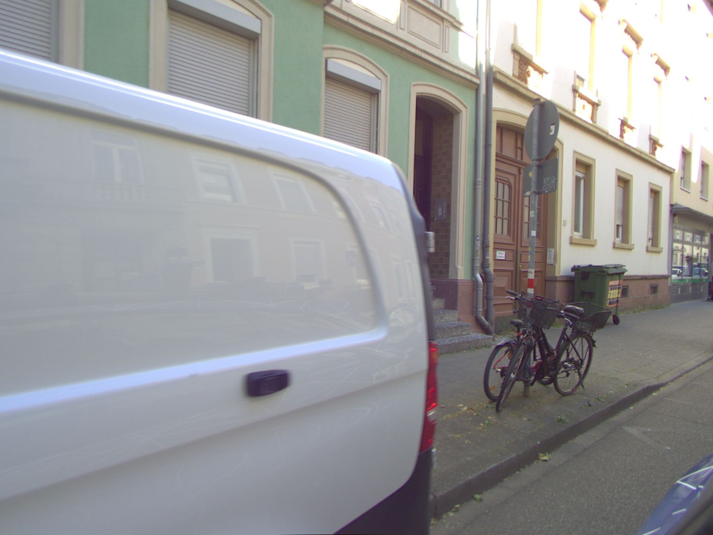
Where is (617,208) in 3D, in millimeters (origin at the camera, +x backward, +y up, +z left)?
(-12493, 1553, -7133)

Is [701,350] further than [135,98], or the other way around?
[701,350]

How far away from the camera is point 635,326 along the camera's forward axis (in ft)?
32.4

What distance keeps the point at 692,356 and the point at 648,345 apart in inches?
28.2

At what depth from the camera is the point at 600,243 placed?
1172cm

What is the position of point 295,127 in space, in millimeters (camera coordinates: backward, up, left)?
(-1299, 398, 185)

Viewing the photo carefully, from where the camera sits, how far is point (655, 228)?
15.3 metres

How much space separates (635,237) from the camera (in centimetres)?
1349

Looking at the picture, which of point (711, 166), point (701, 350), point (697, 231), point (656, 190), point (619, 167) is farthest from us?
point (711, 166)

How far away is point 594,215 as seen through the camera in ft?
37.7

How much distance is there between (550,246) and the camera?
402 inches

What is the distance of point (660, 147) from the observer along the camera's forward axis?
14930 mm

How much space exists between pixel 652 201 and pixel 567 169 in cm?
620

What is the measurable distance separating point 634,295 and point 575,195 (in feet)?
12.4

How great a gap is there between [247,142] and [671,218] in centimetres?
1858

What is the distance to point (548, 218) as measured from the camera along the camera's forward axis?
10.8 m

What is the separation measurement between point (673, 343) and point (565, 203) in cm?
344

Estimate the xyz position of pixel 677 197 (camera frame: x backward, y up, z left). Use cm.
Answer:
(-1609, 238, -1122)

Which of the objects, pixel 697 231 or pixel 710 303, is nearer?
pixel 710 303

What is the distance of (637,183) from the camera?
44.6 feet

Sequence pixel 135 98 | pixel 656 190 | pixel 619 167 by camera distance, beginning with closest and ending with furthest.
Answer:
pixel 135 98 → pixel 619 167 → pixel 656 190

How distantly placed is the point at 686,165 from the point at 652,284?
6.15 metres

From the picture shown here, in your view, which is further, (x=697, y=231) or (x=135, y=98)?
(x=697, y=231)
